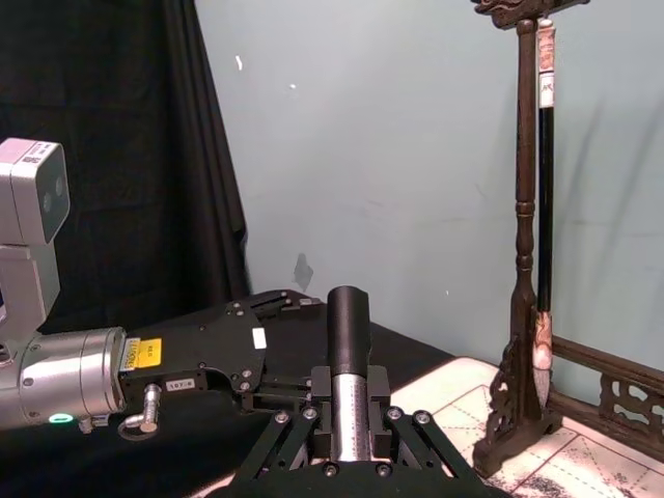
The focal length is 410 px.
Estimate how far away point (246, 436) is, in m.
0.384
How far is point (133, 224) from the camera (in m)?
0.808
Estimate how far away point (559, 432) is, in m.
0.350
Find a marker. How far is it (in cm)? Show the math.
Position in the image: (349, 342)
Opposite edges: (330, 373), (367, 373)
Size in pixels = 367 - 330 = 37 px
Physical size ~ 1.4 cm
Depth = focal length * physical size / size in pixels = 410 * 1.4 / 37 = 15.5 cm
